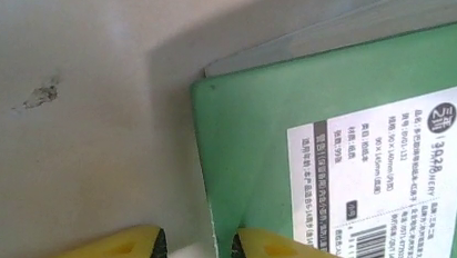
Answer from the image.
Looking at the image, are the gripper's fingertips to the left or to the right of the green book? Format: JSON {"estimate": "left"}
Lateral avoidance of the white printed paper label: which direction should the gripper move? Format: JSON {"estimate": "left"}
